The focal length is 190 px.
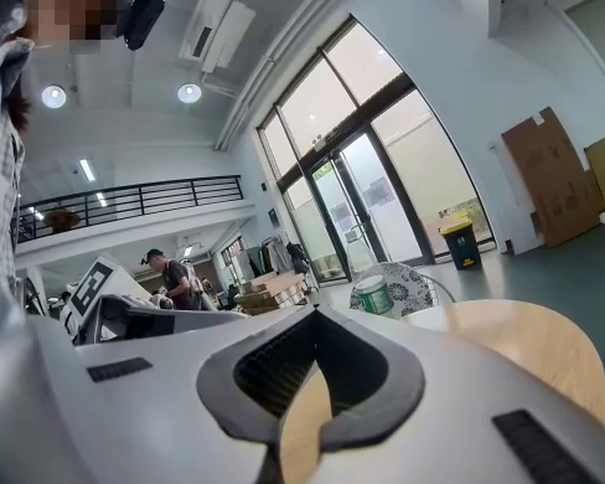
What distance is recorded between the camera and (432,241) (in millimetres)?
2356

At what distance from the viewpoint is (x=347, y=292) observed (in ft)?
10.336

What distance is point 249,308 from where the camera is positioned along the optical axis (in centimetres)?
355.4

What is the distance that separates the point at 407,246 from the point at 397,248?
0.174 metres

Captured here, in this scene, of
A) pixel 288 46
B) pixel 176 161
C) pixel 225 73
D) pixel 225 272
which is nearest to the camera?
pixel 288 46

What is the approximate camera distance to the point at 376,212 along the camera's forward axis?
9.420 feet

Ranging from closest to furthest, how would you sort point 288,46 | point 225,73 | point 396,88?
point 396,88 → point 288,46 → point 225,73

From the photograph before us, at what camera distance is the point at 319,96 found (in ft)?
9.475

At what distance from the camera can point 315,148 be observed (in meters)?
3.216

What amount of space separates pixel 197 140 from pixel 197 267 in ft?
14.384

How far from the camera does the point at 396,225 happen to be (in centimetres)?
268.9

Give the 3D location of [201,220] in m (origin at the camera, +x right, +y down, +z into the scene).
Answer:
(-2.385, -0.464, 4.153)

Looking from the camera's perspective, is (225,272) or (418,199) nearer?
(418,199)

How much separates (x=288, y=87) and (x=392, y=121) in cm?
251.8

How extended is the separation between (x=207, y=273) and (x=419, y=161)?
725.1 centimetres

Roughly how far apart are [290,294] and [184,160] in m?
4.203

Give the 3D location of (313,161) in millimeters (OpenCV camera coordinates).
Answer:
(192, -1538, 3395)

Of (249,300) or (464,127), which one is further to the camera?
(249,300)

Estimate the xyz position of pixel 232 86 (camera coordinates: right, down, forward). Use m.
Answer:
(-1.804, -3.731, 3.546)

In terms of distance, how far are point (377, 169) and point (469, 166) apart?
1.336 m

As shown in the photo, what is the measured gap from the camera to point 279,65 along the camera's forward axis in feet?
9.243

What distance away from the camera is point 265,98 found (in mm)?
3442

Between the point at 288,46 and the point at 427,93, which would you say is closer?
the point at 427,93
